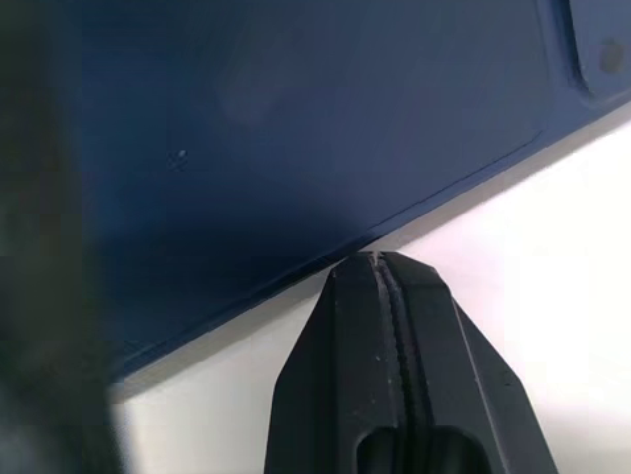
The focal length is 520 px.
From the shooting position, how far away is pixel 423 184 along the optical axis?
3.83 inches

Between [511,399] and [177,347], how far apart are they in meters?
0.053

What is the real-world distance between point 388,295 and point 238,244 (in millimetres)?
27

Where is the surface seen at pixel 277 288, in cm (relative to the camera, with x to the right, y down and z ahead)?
(-0.6, 0.9, 9.0)

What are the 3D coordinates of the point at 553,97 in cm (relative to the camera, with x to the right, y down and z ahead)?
(4.9, -2.9, 10.4)

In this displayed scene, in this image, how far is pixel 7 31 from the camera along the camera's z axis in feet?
0.289

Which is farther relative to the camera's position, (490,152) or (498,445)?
(490,152)

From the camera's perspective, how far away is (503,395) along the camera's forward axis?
64 millimetres

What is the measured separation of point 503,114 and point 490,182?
0.55 inches

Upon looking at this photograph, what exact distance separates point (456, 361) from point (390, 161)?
0.138ft

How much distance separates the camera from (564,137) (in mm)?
109

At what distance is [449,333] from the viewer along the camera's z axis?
6.8 cm

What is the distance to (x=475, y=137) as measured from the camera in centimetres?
10.0

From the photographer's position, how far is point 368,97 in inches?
3.58

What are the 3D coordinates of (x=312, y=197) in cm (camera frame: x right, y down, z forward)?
(-0.1, -0.7, 9.0)

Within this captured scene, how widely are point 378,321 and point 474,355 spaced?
1.3 centimetres

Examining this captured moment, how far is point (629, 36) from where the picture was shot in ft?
0.349

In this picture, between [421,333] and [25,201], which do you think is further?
[25,201]

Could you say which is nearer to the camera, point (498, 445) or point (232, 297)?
point (498, 445)

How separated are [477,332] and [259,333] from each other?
0.037 meters

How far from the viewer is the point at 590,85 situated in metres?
0.106
